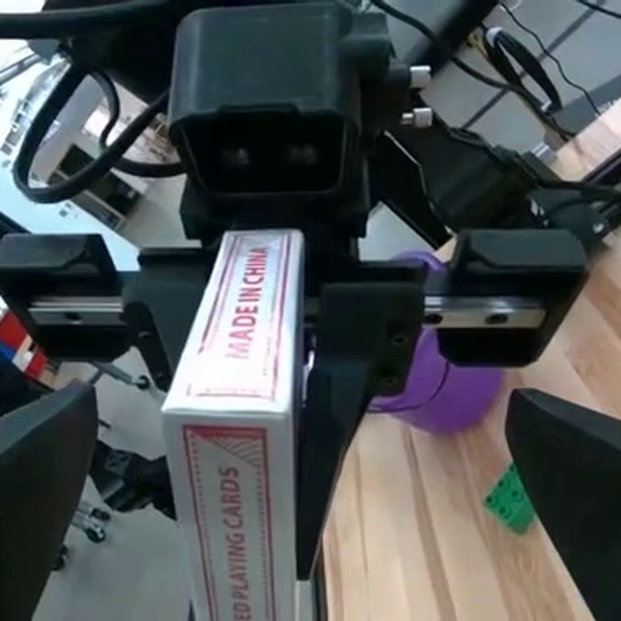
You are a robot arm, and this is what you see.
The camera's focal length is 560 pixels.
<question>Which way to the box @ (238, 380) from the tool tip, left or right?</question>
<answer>left</answer>
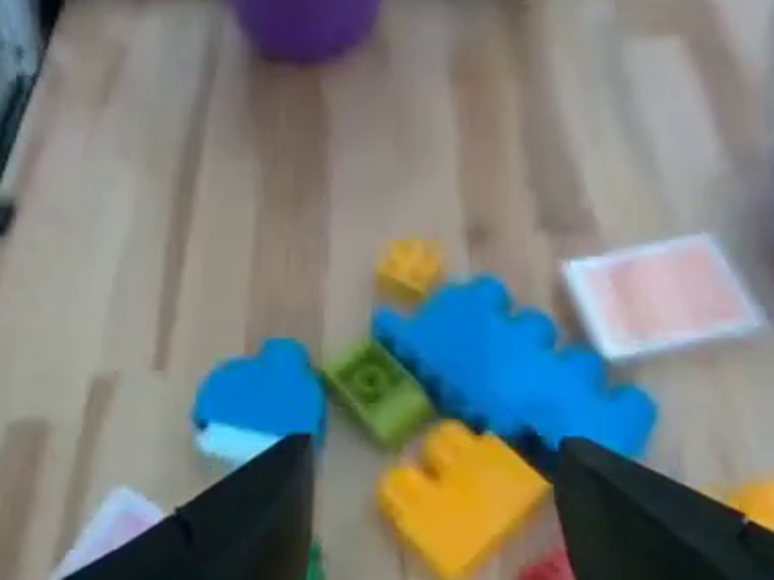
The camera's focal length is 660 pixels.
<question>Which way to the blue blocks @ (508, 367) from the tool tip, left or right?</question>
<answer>right</answer>
